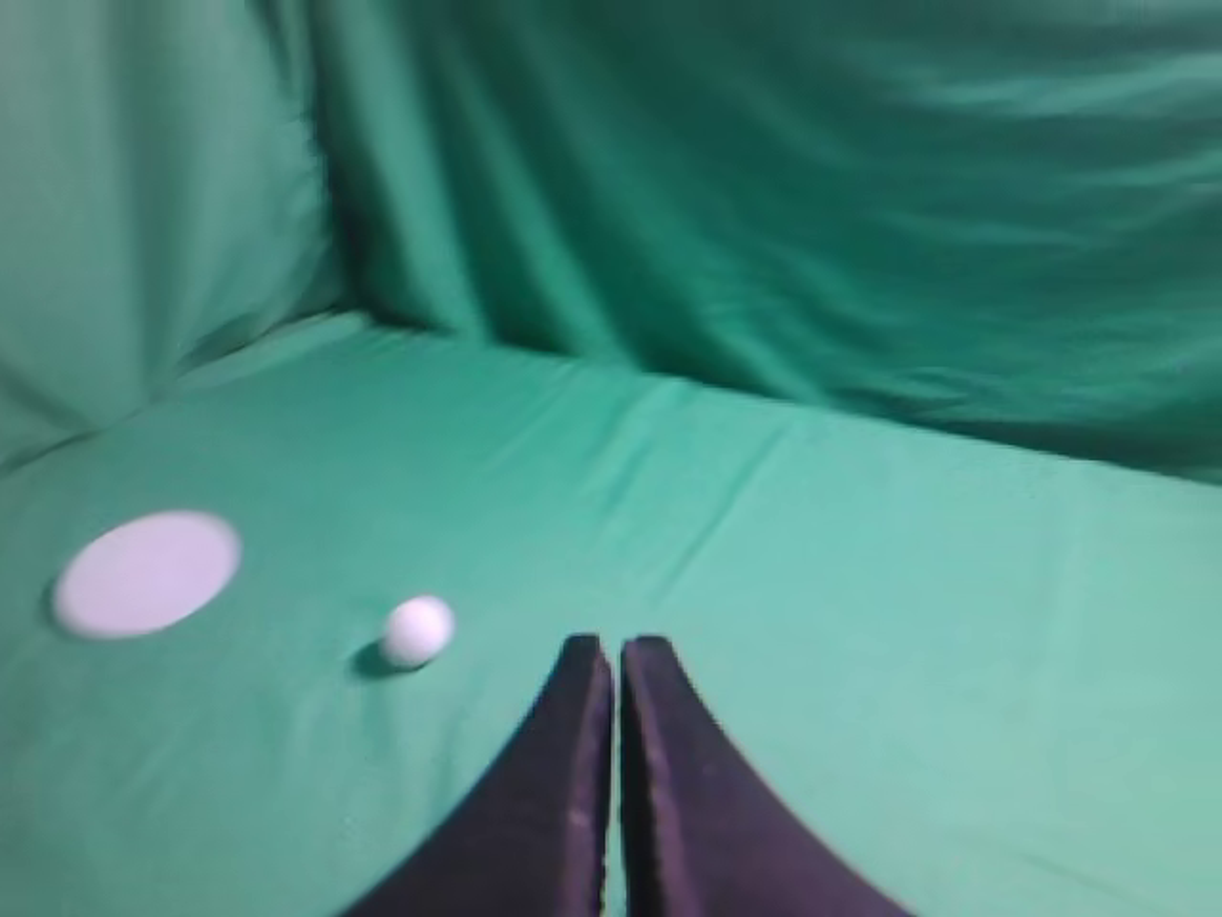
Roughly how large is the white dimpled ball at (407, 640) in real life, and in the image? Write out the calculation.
Real size ≈ 4.7 cm
Endpoints: (388, 660), (443, 604)
Size in pixels = sqrt((443 - 388)^2 + (660 - 604)^2) = 78 px
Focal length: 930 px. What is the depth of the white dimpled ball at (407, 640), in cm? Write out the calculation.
Distance = focal length * real size / size in pixels = 930 * 4.7 / 78 = 56.0 cm
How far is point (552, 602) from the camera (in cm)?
64.9
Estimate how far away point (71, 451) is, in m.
0.89
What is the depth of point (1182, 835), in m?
0.46
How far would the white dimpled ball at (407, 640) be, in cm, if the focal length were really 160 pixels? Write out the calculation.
Distance = focal length * real size / size in pixels = 160 * 4.7 / 78 = 9.6 cm
